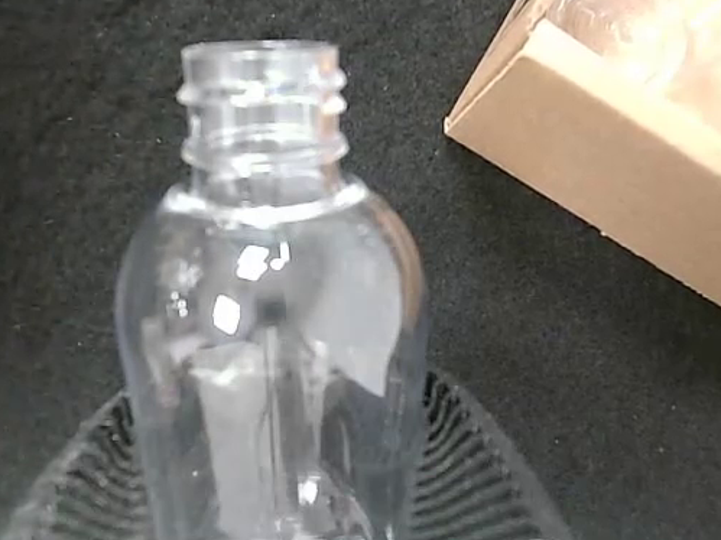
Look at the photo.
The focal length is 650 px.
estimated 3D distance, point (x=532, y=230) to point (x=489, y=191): 1.7 cm
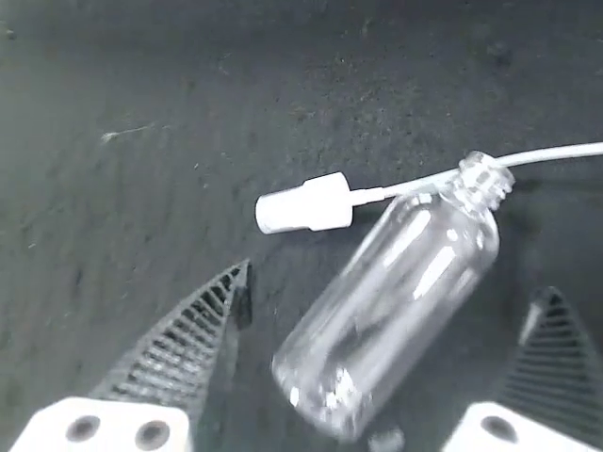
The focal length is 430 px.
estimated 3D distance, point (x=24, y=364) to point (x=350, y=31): 26.3 cm
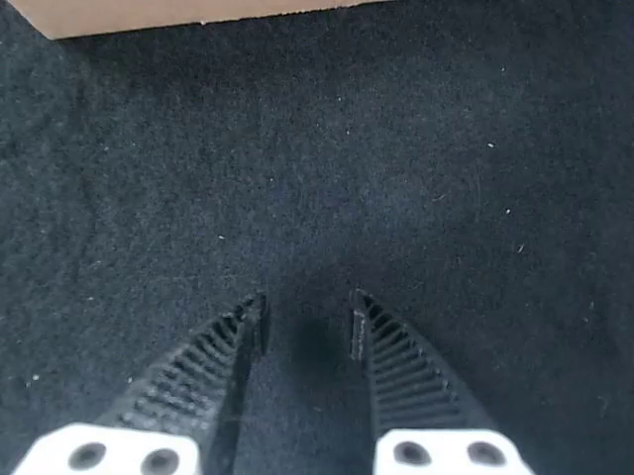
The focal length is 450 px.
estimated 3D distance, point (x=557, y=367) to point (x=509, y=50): 10.9 cm
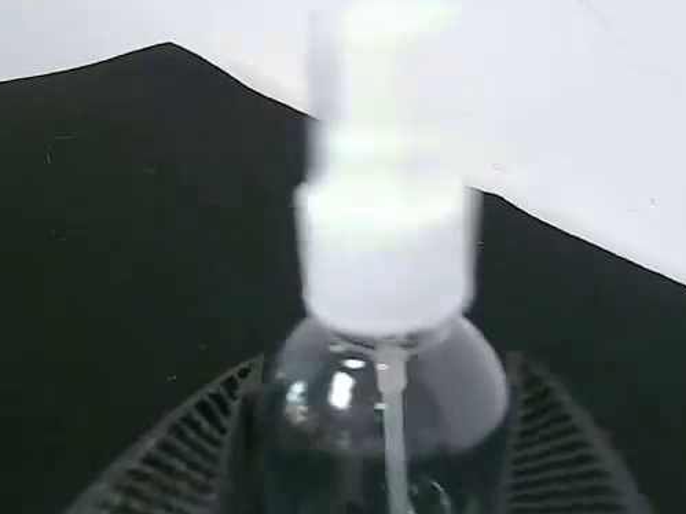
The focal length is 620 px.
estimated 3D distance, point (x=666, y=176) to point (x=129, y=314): 26.4 cm
